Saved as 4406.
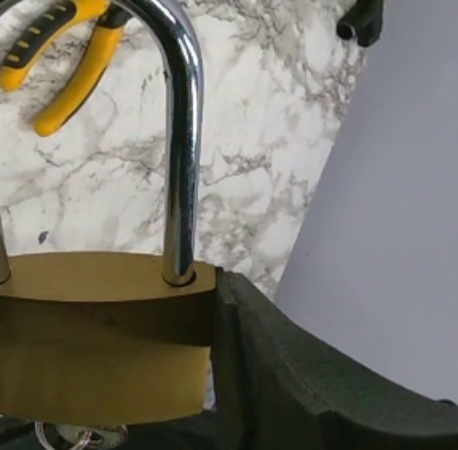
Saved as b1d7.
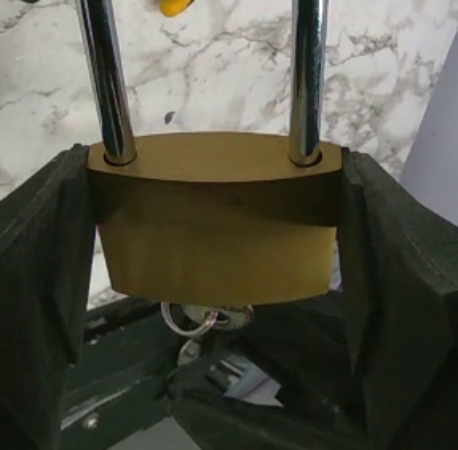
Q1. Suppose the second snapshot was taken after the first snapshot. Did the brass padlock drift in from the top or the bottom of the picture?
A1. the bottom

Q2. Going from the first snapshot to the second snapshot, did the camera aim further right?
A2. no

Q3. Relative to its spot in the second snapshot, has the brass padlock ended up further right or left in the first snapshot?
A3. left

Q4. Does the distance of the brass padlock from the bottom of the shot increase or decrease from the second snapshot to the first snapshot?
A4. decrease

